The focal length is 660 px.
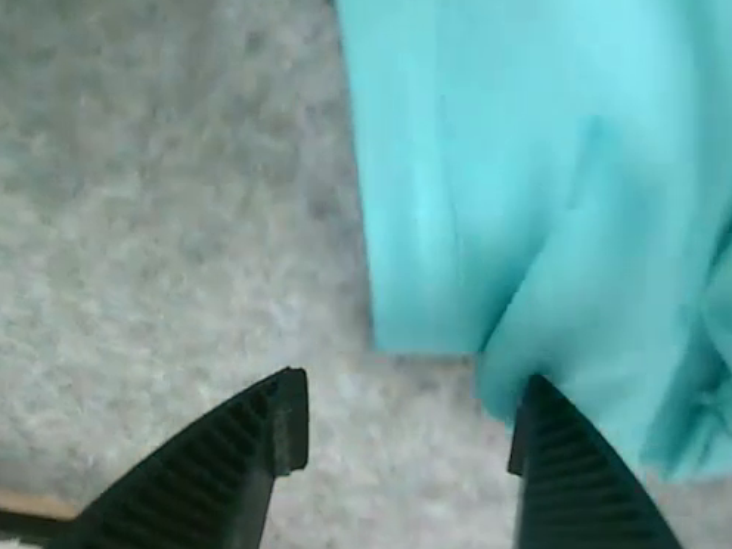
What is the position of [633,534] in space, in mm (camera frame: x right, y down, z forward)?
(34, 33, 86)

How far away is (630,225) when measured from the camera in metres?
0.116

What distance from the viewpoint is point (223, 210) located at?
0.407ft

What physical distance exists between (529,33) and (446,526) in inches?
4.92

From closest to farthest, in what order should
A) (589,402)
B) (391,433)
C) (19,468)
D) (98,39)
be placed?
1. (98,39)
2. (589,402)
3. (391,433)
4. (19,468)

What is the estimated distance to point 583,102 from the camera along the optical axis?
0.108 meters

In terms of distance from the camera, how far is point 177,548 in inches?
3.35

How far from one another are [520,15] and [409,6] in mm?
17

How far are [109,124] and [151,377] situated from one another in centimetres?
6.1

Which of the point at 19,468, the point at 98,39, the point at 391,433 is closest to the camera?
the point at 98,39

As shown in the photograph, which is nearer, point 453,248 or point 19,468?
point 453,248

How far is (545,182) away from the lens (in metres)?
0.116

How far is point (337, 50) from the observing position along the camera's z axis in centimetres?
10.5

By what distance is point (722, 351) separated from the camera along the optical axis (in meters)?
0.126

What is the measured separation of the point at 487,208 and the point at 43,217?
8.4 centimetres

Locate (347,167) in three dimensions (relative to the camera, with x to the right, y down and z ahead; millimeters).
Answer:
(-3, -19, 117)

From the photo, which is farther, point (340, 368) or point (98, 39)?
point (340, 368)

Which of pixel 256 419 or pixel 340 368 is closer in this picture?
pixel 256 419

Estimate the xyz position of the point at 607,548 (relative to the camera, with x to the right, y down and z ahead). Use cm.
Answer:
(3.0, 3.4, 8.4)

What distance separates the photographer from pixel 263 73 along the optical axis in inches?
4.26

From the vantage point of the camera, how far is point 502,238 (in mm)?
123

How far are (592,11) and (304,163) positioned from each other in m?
0.051

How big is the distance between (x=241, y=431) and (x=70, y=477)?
0.093 meters
